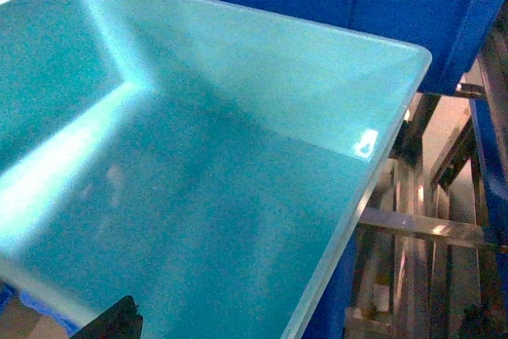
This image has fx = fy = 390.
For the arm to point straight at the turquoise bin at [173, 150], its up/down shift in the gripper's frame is 58 millimeters down.
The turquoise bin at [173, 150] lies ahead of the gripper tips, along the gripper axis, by 280 millimeters.
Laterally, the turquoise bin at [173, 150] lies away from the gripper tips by 100 millimeters left.
